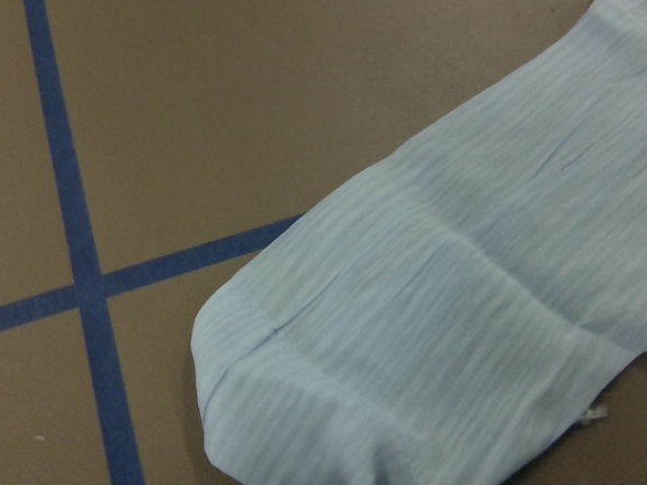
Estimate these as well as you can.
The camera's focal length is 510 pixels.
Estimate the camera's range to pixel column 186, row 165. In cm, please. Just the number.
21.9
how far away is pixel column 534, row 4 from the camera in this shot
In cm, please. Just the number.
27.9
Compute the depth difference, pixel column 491, row 42 minus pixel column 447, row 170. In cm, please. Just the number.
4.1
What depth does the camera see pixel column 317, row 286 at (cm)? Just the number.
19.3
Estimate depth: pixel column 47, row 165. In cm, please. Just the number.
21.5
